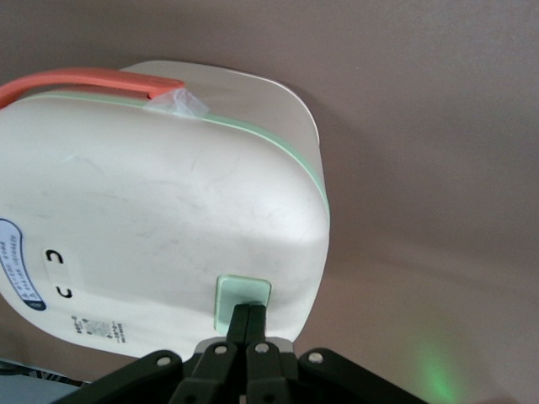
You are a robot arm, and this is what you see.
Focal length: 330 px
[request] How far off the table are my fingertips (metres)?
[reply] 0.187 m
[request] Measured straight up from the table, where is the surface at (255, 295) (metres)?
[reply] 0.182 m
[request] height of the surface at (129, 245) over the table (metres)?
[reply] 0.180 m
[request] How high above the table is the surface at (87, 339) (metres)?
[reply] 0.181 m
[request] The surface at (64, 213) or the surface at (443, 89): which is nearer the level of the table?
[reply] the surface at (443, 89)
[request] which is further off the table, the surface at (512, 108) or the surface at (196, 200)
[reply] the surface at (196, 200)
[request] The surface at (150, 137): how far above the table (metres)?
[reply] 0.167 m
